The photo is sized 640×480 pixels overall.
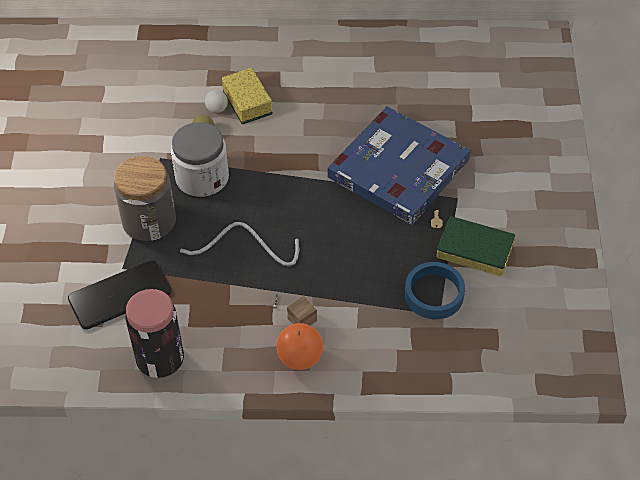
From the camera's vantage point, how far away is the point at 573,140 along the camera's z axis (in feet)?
6.944

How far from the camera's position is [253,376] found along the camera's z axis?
72.49 inches

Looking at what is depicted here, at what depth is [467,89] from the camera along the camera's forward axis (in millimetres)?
2191

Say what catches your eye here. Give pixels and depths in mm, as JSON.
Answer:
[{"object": "box", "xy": [399, 164], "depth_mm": 2053}, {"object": "jar", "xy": [144, 198], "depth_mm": 1908}]

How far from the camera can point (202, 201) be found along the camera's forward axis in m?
2.043

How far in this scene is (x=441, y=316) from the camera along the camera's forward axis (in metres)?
1.893

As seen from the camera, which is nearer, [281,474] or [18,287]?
[18,287]

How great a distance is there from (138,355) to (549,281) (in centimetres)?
64.9

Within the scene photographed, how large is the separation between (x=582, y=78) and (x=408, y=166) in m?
1.407

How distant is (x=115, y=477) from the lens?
2615mm

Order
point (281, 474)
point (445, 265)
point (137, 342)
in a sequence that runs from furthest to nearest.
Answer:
point (281, 474) > point (445, 265) > point (137, 342)

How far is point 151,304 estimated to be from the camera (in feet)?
5.754

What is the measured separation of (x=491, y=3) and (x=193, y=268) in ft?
2.514

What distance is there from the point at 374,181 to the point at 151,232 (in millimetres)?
373

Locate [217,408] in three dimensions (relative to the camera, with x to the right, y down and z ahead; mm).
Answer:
(-150, 247, 1809)

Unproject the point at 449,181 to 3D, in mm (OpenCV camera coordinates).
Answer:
(216, -98, 2059)

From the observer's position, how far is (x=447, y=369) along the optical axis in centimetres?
184.5

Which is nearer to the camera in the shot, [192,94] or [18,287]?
[18,287]
